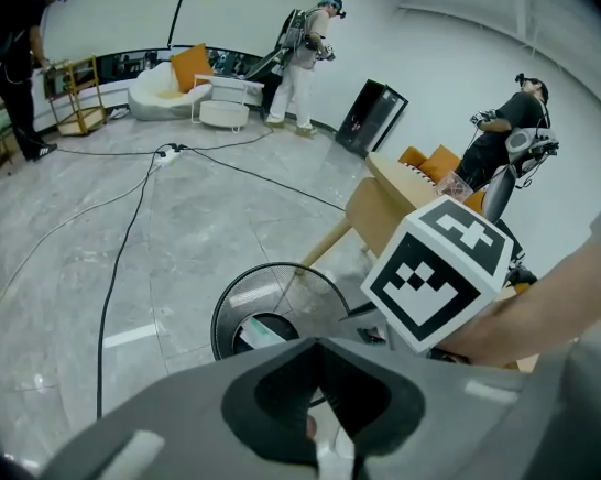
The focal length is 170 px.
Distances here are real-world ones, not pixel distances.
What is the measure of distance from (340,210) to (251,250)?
632mm

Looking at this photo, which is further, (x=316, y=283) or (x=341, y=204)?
(x=341, y=204)

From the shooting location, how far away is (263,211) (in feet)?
2.531

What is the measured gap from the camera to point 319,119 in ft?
8.588

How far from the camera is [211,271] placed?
509 mm

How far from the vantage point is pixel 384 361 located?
0.060 m

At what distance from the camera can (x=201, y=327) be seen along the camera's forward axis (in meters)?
0.392

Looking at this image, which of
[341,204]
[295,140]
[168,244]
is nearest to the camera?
[168,244]

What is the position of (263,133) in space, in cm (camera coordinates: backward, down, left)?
(-152.2, -105.9, 37.6)

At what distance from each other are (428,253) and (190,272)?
1.945 ft

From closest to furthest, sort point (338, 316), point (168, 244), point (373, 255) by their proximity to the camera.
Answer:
point (338, 316) < point (168, 244) < point (373, 255)

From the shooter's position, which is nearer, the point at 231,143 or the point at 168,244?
the point at 168,244

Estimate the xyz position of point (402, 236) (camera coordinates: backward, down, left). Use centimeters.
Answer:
(-8.8, -0.3, -6.0)

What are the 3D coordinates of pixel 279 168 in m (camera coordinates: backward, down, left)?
(-1.105, -0.486, 0.150)

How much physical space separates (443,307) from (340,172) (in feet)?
5.227

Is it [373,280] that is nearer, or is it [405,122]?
[373,280]

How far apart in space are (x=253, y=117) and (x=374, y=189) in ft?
7.492

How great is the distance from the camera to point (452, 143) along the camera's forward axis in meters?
1.387

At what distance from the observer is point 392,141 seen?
204.0 centimetres

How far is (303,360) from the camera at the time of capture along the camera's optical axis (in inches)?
3.11

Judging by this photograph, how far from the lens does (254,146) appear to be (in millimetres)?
1235

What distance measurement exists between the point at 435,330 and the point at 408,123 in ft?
9.008

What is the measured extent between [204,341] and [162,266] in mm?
278
